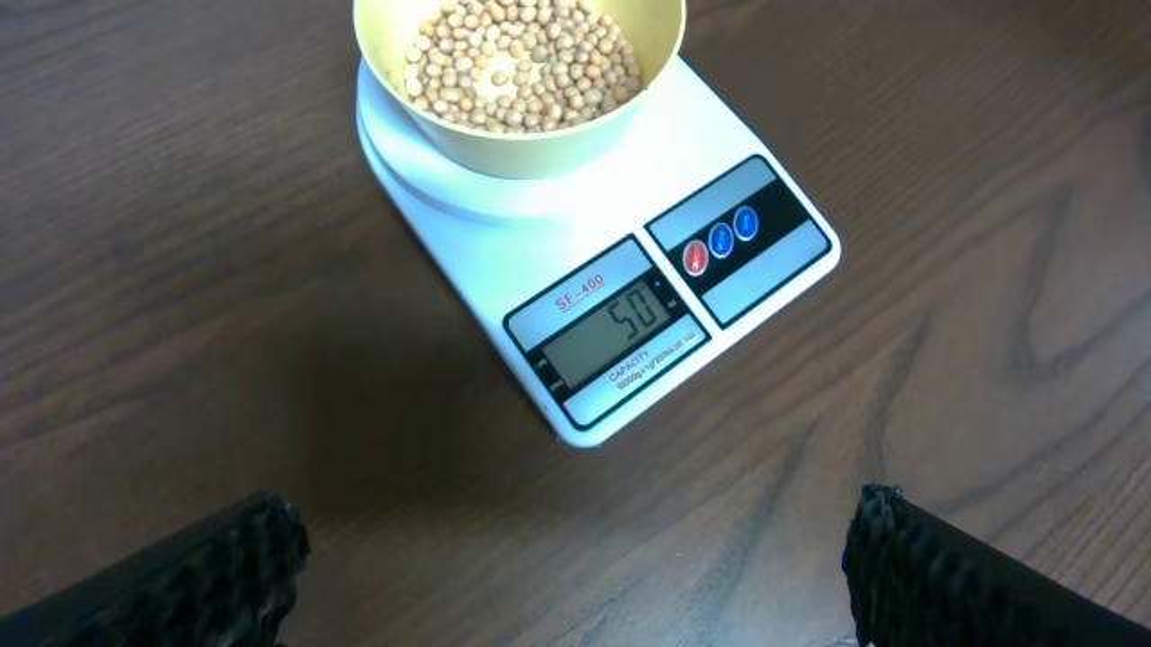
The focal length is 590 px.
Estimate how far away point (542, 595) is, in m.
0.218
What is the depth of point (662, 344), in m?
0.238
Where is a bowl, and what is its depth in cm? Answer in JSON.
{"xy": [500, 153], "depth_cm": 21.3}
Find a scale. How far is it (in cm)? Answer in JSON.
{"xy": [621, 263], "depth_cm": 24.5}
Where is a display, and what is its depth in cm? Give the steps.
Pixel: (630, 317)
Opposite edges: (556, 370), (656, 298)
Size in the image = sqrt((656 - 556)^2 + (370 - 298)^2) = 123 px
Physical size: about 5.2 cm
Depth = focal length * physical size / size in the image = 590 * 5.2 / 123 = 24.9 cm
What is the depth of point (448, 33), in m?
0.242
